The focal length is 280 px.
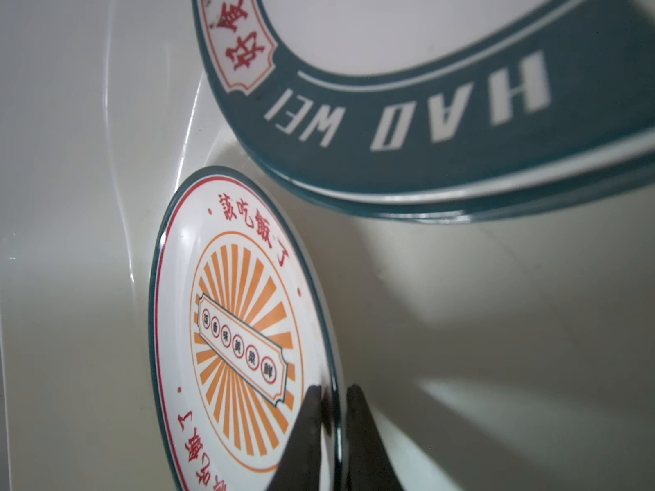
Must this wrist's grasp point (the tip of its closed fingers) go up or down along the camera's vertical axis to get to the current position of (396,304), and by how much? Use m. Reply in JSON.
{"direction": "up", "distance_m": 0.032}

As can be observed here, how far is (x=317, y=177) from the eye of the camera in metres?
0.065

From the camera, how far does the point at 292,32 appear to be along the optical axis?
8.3cm

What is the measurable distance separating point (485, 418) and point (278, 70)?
10.9 cm

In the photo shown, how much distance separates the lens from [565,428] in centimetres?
6.1

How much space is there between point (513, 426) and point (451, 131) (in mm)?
68

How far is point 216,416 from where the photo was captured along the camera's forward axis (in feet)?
0.526

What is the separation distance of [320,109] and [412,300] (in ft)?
0.188

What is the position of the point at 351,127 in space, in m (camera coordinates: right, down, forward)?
(0.006, -0.026, 0.063)

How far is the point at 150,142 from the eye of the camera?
0.170m

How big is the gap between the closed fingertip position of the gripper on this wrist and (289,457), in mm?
31

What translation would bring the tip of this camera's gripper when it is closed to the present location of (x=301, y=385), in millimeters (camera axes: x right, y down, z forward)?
(-12, 3, 15)

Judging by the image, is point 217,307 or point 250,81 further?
point 217,307

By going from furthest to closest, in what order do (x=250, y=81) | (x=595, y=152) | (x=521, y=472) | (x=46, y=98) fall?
(x=46, y=98), (x=250, y=81), (x=521, y=472), (x=595, y=152)

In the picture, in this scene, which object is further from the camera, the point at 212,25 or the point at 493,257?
the point at 212,25

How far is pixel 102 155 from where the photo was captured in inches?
6.49

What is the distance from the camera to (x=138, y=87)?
0.492 feet

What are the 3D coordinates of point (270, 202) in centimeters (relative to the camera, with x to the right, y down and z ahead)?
(-2.3, -1.6, 11.1)

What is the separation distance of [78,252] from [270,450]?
18.1 cm

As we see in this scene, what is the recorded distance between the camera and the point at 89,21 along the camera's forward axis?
12.5cm

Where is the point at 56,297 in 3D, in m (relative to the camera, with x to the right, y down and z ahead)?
(-0.191, 0.034, 0.200)

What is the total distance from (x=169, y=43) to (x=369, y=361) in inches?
6.78

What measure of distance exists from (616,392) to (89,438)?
0.898 feet

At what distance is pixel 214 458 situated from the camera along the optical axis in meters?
0.161

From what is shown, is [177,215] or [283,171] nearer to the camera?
[283,171]

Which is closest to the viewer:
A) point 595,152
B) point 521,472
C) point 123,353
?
point 595,152

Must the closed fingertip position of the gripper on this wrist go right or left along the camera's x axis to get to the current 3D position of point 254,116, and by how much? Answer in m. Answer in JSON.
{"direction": "left", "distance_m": 0.023}
